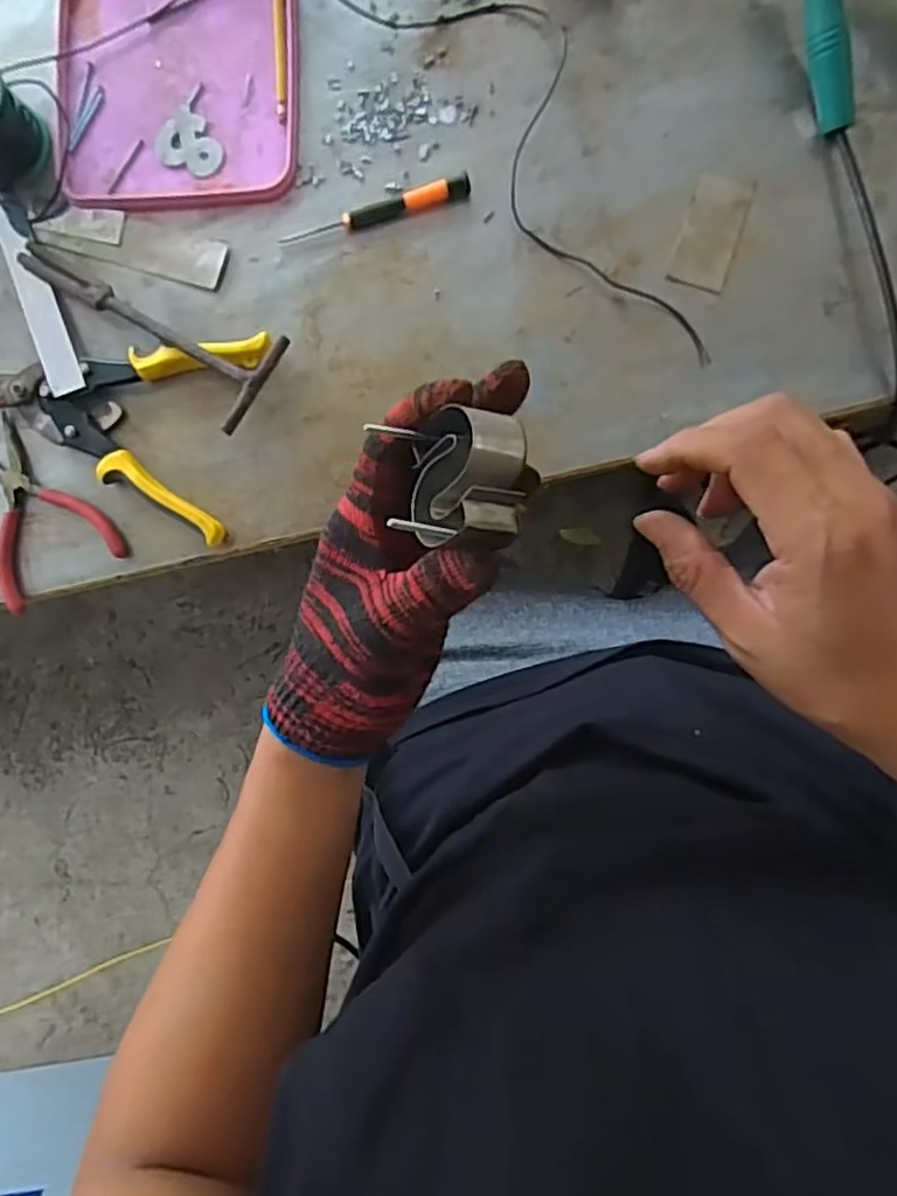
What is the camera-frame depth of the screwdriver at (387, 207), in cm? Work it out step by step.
Opposite edges: (281, 242), (470, 184)
Physical span across the view ≈ 14.7 cm
Apparent span = √((470 − 281)² + (242 − 184)²) = 198 px
Focal length ≈ 750 px
Distance = focal length × physical span ÷ apparent span = 750 × 14.7 ÷ 198 = 55.7 cm
